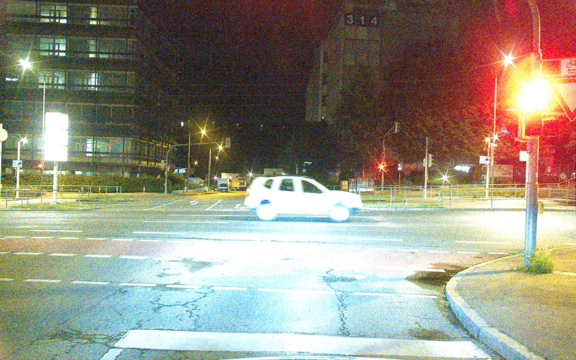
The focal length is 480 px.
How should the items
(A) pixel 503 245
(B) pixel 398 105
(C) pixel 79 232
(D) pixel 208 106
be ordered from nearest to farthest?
(A) pixel 503 245, (C) pixel 79 232, (D) pixel 208 106, (B) pixel 398 105

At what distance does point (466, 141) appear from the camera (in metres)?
50.4

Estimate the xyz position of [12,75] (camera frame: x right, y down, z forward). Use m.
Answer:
(-34.29, -11.89, 59.20)

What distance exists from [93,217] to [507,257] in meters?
15.7

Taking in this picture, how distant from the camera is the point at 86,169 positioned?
59.0m

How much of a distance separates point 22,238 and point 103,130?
4932 centimetres

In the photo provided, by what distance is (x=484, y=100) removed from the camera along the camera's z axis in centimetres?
4917

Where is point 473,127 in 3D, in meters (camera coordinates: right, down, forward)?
(18.87, -4.91, 50.54)

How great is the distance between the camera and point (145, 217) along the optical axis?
19.0m

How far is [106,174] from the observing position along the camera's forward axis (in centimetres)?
6690

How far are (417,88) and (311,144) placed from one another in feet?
44.4

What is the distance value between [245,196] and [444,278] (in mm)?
10561

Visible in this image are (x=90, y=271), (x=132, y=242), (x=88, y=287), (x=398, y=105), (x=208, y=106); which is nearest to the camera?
(x=88, y=287)

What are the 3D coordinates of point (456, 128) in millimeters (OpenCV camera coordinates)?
(17435, -4957, 51567)

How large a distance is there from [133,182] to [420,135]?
32.3 m

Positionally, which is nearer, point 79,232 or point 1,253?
point 1,253

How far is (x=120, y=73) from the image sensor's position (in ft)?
193

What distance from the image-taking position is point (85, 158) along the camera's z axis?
194 feet

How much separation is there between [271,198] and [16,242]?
8668 millimetres

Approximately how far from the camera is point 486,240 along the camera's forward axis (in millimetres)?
13550

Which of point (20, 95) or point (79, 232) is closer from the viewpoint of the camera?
point (79, 232)

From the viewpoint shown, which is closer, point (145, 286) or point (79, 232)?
point (145, 286)

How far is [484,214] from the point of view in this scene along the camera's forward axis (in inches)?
824
